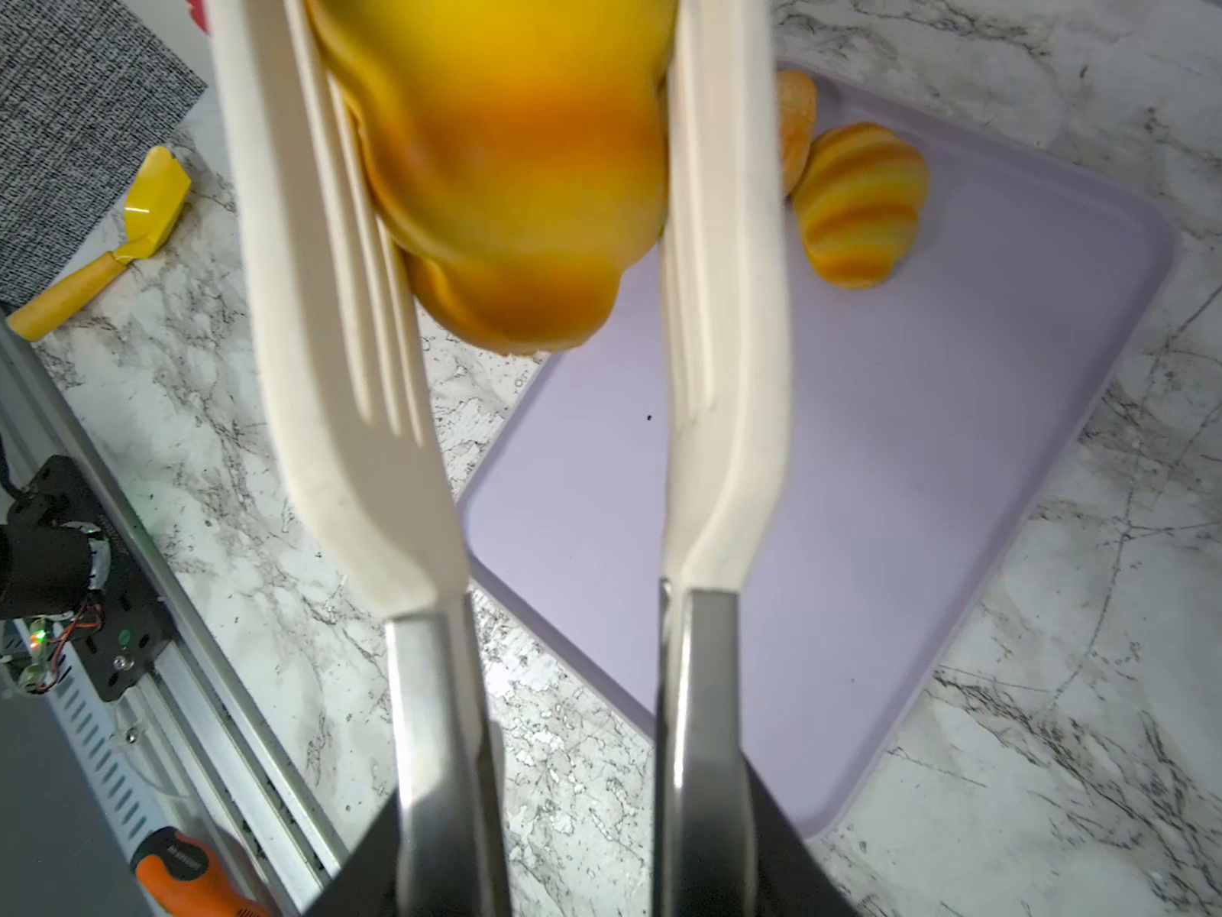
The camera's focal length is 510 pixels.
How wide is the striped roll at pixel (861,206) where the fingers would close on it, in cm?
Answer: ~6.9cm
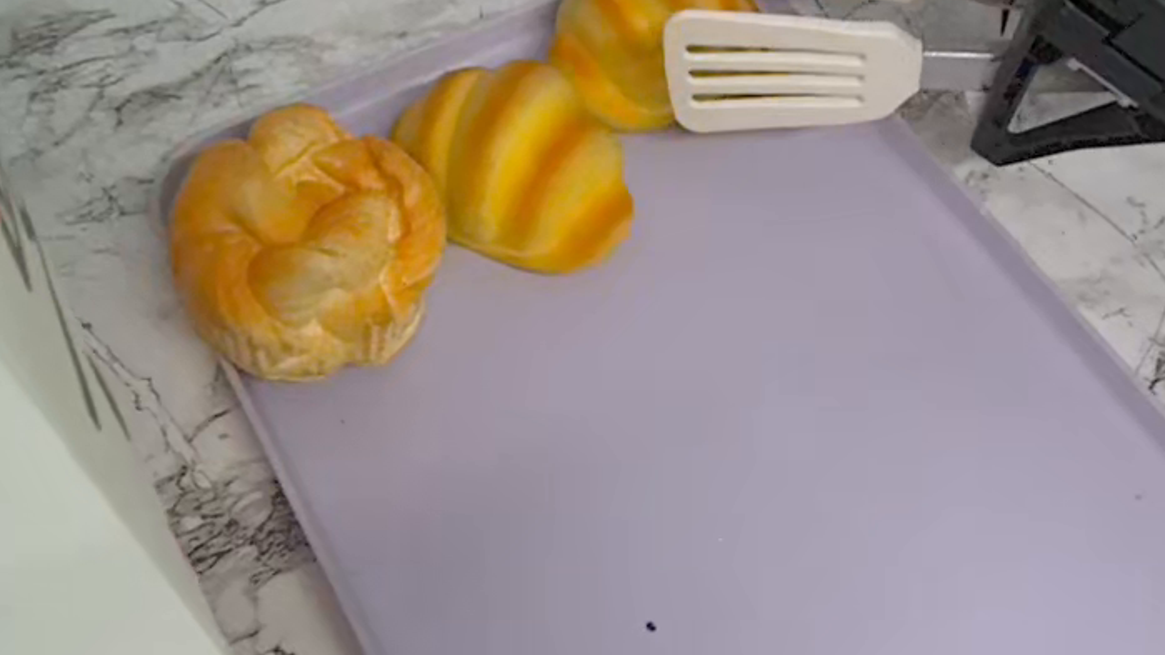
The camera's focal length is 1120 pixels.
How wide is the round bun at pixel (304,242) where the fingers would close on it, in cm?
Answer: ~8.4cm
